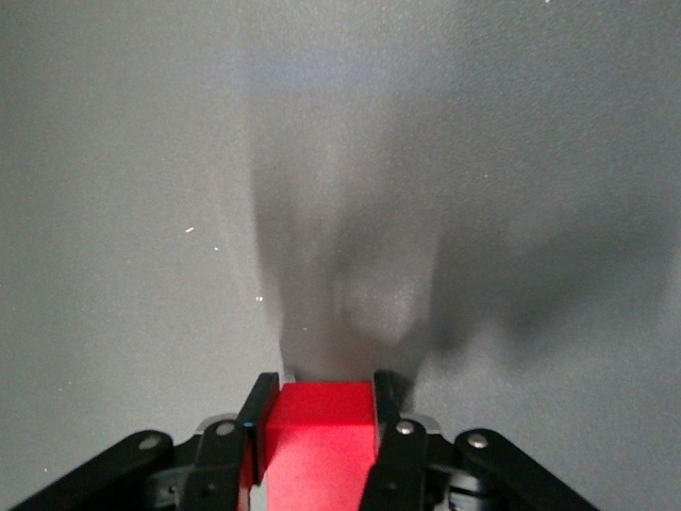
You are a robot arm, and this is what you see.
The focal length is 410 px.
lens-to-pixel x=234, y=183 distance - 140 mm.
lens-to-pixel x=420, y=457 distance - 102 mm.
lens-to-pixel x=553, y=421 distance - 142 mm.
lens-to-pixel x=664, y=421 distance - 133 mm.
lens-to-pixel x=586, y=49 distance - 106 mm.
lens-to-pixel x=229, y=274 distance - 153 mm.
